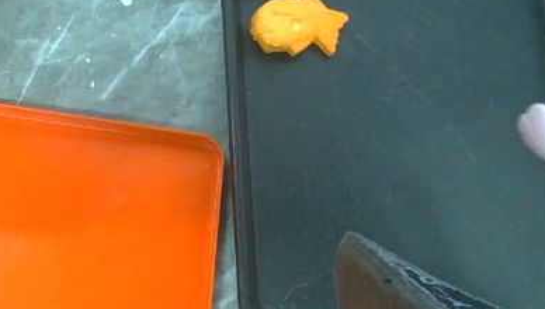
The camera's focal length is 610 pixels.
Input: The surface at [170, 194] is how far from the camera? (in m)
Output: 0.345
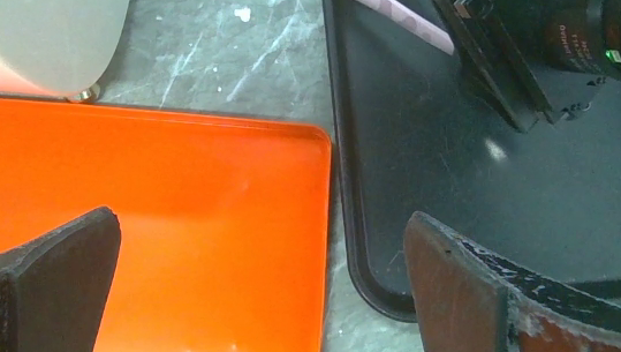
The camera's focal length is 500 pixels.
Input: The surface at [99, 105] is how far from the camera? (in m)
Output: 0.347
